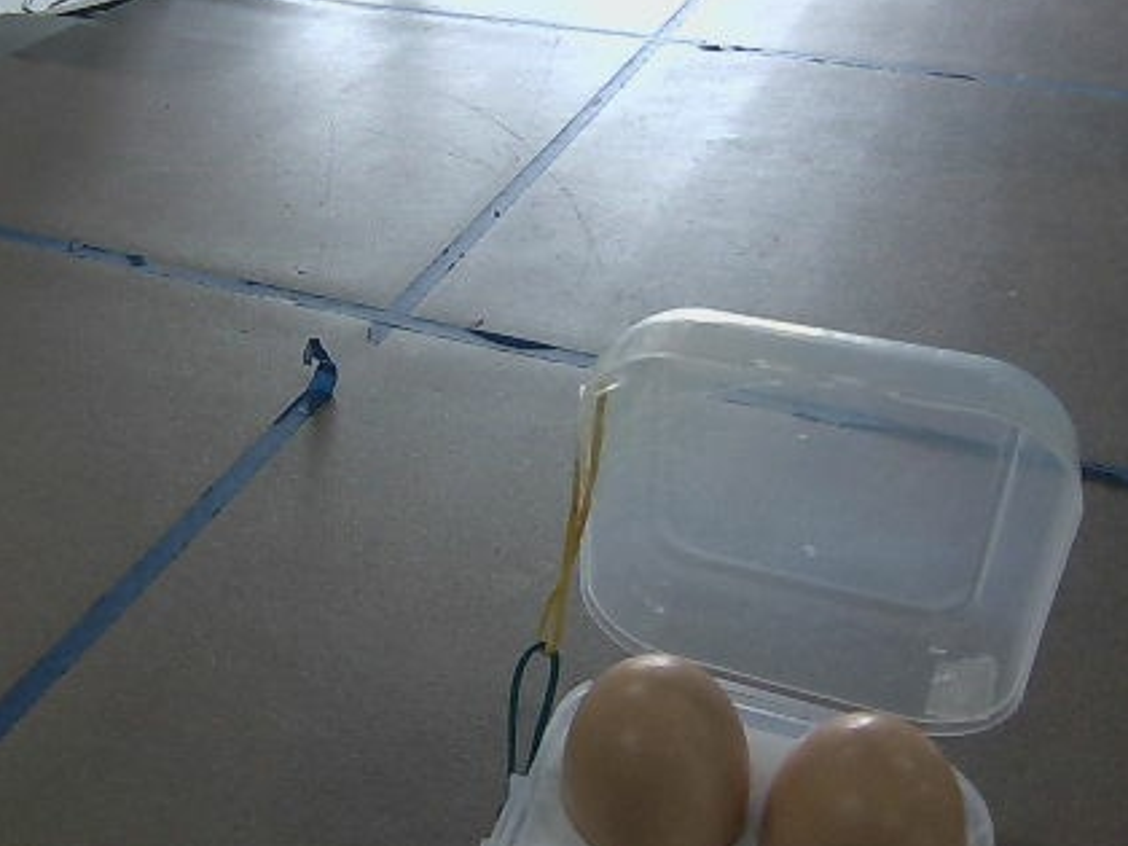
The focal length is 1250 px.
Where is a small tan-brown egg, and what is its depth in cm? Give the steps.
Pixel: (659, 756)
Opposite edges: (565, 756), (750, 771)
Size in pixels = √((750 - 565)² + (771 - 756)²) = 186 px
Actual size ≈ 4.1 cm
Distance = focal length × actual size / size in pixels = 1250 × 4.1 / 186 = 27.6 cm
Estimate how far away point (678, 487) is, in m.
0.30
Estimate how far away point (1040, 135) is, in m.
0.70
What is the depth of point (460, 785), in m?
0.33
